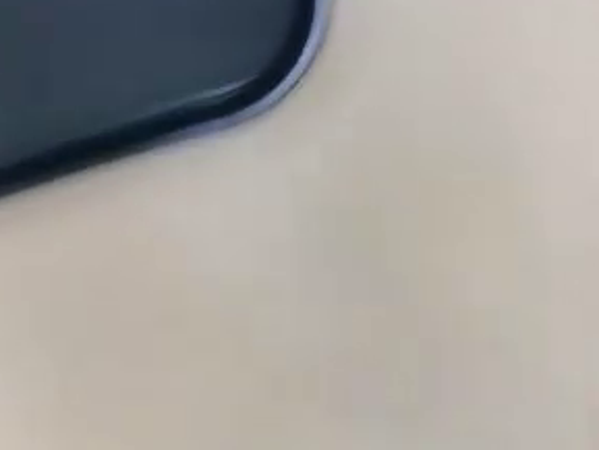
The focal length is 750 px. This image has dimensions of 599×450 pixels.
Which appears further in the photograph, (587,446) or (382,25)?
(587,446)

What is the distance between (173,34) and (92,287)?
11.9 cm

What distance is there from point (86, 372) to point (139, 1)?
173 mm

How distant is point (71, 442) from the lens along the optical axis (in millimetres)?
352

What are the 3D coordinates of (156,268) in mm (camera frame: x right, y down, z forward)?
(-64, 19, 332)

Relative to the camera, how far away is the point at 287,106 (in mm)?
315

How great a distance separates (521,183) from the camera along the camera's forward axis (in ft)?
1.039

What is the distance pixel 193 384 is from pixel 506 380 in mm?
147

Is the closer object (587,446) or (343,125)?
(343,125)

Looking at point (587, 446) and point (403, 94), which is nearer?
point (403, 94)

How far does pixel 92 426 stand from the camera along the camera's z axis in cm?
35.0

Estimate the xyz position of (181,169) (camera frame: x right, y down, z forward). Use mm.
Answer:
(-51, -25, 322)

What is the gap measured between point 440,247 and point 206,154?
109 mm

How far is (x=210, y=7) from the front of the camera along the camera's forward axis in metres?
0.304

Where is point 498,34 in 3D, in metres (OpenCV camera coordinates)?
(0.083, -0.082, 0.304)

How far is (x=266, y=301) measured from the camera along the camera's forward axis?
333mm

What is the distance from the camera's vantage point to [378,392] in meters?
0.340

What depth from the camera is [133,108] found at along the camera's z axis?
1.027 ft

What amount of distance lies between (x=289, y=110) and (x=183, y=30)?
5.6cm

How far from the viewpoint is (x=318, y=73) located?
31.1cm

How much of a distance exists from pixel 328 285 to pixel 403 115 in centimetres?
8.1
